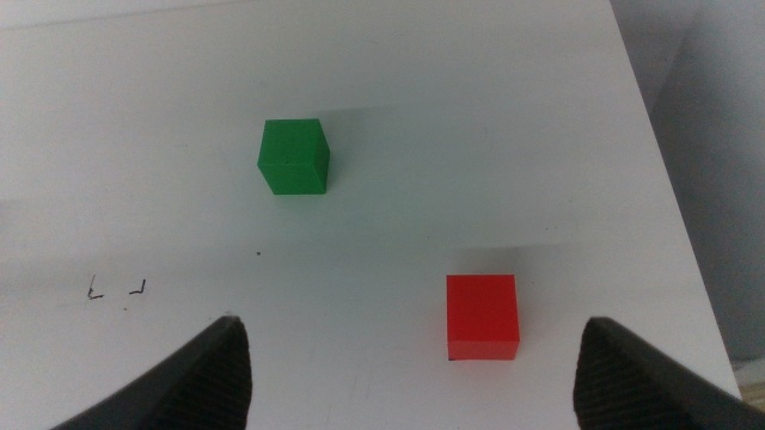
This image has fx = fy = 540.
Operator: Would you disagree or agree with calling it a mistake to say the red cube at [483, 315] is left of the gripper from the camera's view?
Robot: agree
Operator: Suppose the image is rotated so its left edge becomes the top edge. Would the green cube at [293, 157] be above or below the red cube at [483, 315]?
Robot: above
